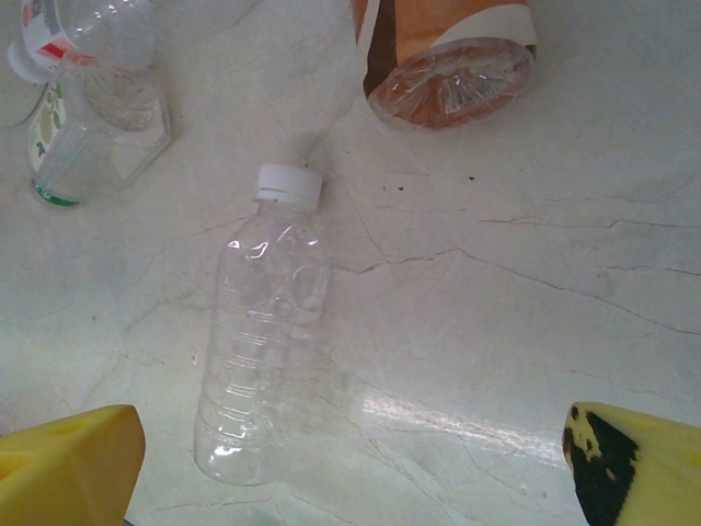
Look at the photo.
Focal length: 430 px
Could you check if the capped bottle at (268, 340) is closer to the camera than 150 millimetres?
No.
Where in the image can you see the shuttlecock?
No shuttlecock in this image.
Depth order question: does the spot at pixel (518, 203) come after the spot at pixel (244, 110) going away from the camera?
No.
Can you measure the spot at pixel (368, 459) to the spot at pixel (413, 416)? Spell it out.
Thirty-nine millimetres.
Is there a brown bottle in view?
Yes.
